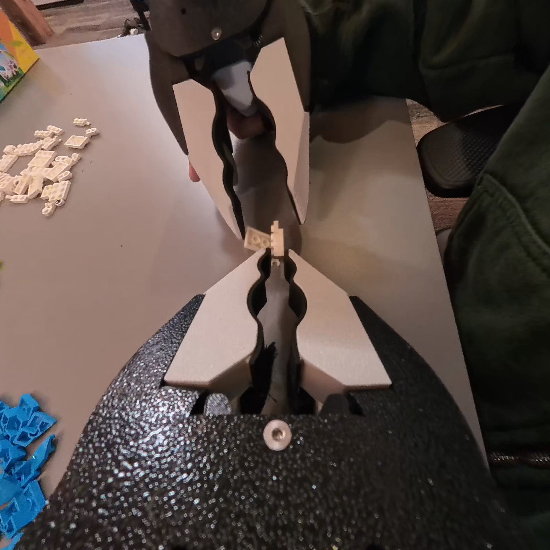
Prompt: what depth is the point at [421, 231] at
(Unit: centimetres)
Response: 16.7

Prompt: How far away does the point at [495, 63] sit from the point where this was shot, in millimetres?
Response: 176

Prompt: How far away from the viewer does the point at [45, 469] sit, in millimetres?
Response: 135

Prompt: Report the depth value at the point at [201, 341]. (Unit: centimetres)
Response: 7.5

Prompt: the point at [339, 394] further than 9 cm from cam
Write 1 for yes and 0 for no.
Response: 0

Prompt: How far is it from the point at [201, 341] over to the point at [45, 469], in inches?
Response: 6.1

